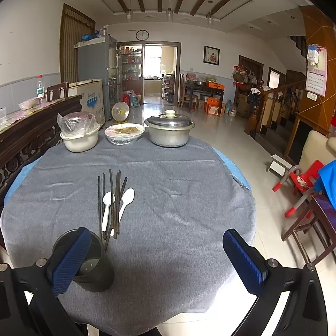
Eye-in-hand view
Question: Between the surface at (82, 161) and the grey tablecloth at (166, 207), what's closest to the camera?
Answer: The grey tablecloth at (166, 207)

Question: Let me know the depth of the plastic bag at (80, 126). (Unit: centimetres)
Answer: Approx. 54.3cm

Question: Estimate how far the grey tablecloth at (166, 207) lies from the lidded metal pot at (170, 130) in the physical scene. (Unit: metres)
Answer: Approx. 0.329m

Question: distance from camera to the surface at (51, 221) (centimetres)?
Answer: Approx. 30.1cm

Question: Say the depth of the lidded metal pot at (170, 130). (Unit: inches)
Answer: Approx. 24.0in

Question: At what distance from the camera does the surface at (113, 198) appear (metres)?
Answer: Approx. 0.393m

